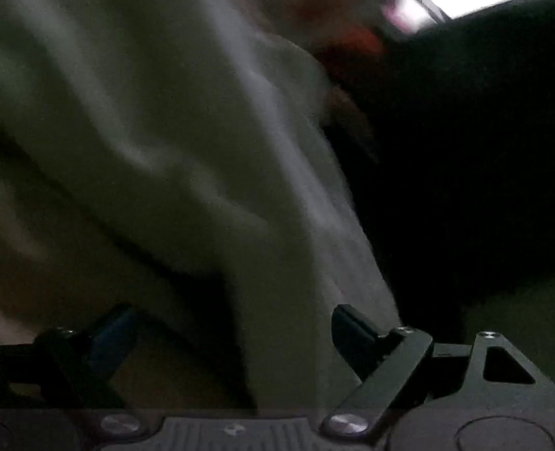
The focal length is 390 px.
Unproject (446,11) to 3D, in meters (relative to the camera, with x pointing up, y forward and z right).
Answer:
(0.902, 1.358, 0.756)

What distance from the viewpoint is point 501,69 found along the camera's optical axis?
1.32 meters

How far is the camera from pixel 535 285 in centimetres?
169.8

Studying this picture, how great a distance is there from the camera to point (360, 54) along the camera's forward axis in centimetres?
123.7

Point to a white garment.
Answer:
(65,88)

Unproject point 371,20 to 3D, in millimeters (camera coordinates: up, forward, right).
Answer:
(701, 1170, 341)

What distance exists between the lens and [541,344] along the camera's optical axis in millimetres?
1445

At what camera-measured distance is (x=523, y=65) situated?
1.29 metres

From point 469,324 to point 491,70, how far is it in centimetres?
123.8

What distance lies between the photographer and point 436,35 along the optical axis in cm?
132.7

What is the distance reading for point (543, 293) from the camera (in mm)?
1635

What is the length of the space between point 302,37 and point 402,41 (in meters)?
0.45

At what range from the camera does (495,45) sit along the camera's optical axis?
4.215 feet

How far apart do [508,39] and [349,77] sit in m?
0.75
